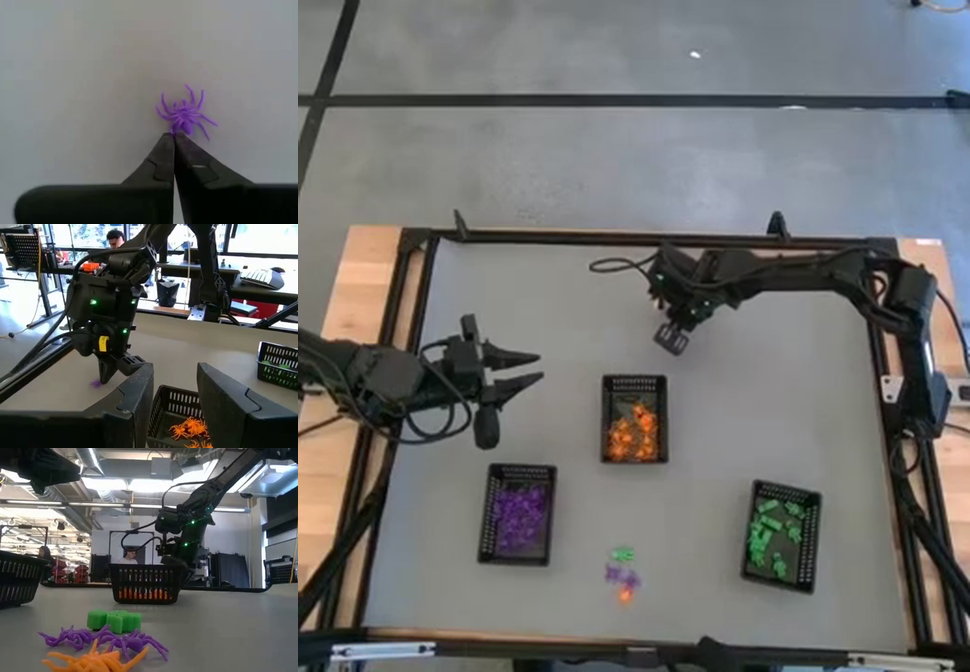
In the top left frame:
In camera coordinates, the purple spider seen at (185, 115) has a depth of 0.107 m.
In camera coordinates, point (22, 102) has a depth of 0.105 m.
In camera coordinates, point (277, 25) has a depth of 0.105 m.
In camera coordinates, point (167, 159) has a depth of 0.074 m.
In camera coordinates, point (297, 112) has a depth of 0.109 m.
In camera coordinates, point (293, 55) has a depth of 0.107 m.
